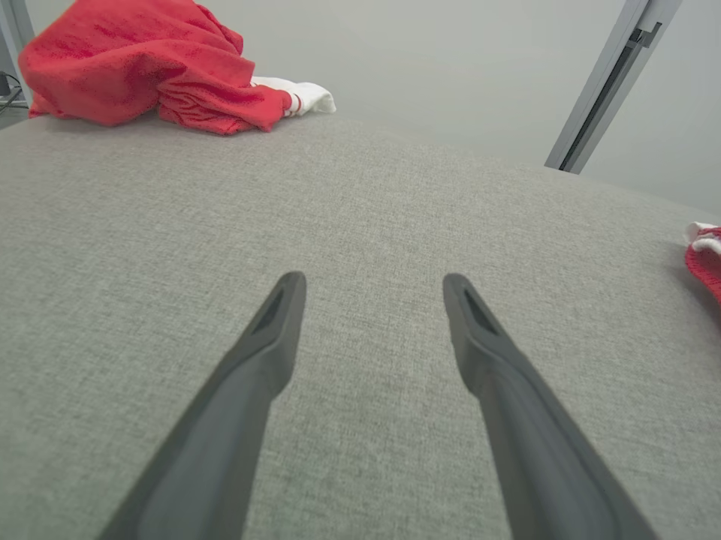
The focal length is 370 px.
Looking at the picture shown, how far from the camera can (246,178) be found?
9.79 inches

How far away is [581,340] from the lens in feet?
0.579

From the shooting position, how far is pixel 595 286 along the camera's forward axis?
20.8cm

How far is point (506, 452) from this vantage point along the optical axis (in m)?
0.062

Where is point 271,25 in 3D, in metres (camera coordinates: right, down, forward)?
(-0.144, -0.397, 0.591)

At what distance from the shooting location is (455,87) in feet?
1.930

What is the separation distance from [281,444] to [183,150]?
0.225 m

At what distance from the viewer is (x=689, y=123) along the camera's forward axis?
54.1 centimetres

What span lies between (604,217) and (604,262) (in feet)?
0.226

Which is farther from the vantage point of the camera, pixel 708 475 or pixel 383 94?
pixel 383 94

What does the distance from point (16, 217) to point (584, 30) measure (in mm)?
673

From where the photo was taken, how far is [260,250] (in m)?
0.198

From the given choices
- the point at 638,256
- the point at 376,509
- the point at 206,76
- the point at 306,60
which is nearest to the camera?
the point at 376,509

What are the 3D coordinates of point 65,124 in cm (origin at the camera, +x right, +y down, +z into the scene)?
(-22.8, -11.3, 29.0)

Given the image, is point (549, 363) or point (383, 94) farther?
point (383, 94)

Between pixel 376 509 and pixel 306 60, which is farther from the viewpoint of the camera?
pixel 306 60

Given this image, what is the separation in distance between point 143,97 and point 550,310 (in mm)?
314

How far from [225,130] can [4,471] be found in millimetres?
241

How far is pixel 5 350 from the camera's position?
145 mm

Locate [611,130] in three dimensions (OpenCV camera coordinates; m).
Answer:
(0.422, -0.235, 0.581)

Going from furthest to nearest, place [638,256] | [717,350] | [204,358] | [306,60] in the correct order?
[306,60] → [638,256] → [717,350] → [204,358]

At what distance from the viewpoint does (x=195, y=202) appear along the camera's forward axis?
0.223m

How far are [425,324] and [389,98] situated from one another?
0.553m
